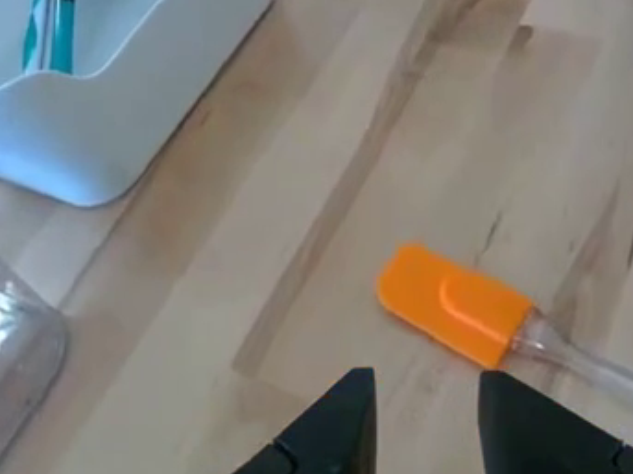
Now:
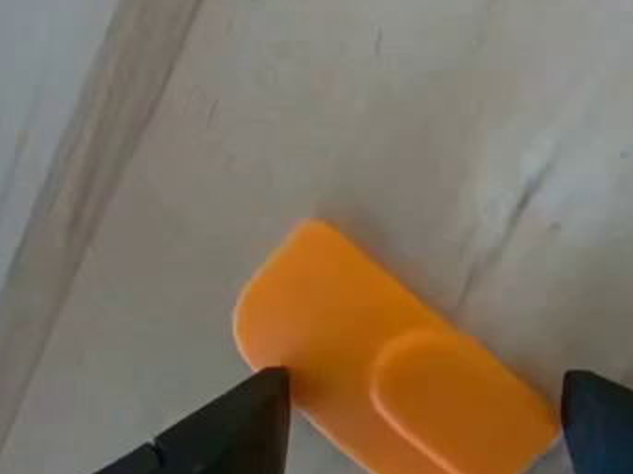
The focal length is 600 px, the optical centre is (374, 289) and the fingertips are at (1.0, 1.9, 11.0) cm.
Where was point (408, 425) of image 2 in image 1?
[460, 311]
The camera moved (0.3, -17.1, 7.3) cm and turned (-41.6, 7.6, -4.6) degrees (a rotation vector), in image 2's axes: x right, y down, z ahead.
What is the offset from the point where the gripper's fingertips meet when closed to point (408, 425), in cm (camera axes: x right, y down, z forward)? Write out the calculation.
Same point in image 1: (460, 311)
Lens distortion: small
Corrected for the turn = (460, 311) rotated by (41.6, -7.6, 4.6) degrees = (408, -196)
Disparity in y = -196 - 425 = -621 px
Pixels from centre = -196 - 289 = -485 px
Depth = (focal length * move down - pixels from centre * move ahead) / disparity = (600 * (-17.1) - (-485) * 7.3) / (-621) = (-10260 - (-3540.5)) / (-621) = -6719.5 / (-621) = 10.8 cm
Right of the camera = (x - centre x) * depth / focal length = (408 - 374) * 10.8 / 600 = 0.6 cm
Down from the camera = (y - centre y) * depth / focal length = (425 - 289) * 10.8 / 600 = 2.4 cm
From the fingertips = (right, down, depth) - fingertips = (0.6, 2.4, 10.8) - (1.0, 1.9, 11.0) = (-0.4, 0.5, -0.2) cm
Is that point where the fingertips would close? yes
